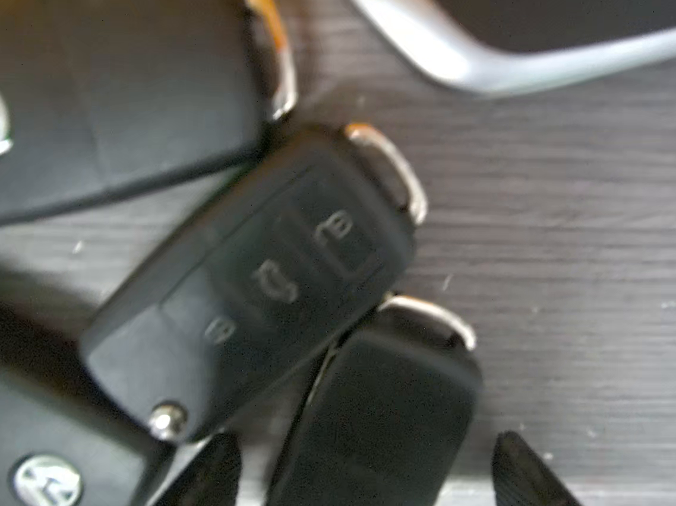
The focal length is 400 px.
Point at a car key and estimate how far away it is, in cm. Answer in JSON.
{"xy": [290, 255], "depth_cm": 6.7}
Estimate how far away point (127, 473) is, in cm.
7.8
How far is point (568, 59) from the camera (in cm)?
6.6
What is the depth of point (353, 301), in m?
0.070
